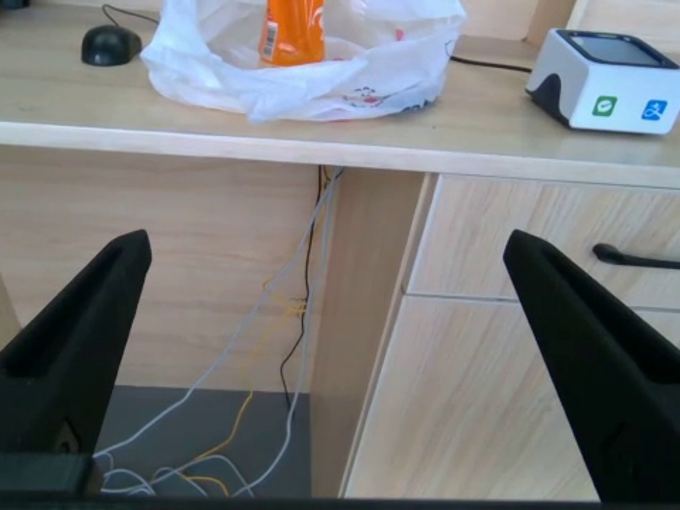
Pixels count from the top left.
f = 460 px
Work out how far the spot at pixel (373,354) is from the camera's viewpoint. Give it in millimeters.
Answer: 568
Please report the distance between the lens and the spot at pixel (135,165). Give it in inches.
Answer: 33.4
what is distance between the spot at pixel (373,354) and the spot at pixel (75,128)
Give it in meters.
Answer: 0.400
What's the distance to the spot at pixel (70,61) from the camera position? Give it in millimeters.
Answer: 476
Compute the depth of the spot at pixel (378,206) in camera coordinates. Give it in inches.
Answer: 22.4
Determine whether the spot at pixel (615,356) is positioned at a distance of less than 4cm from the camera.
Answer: nope
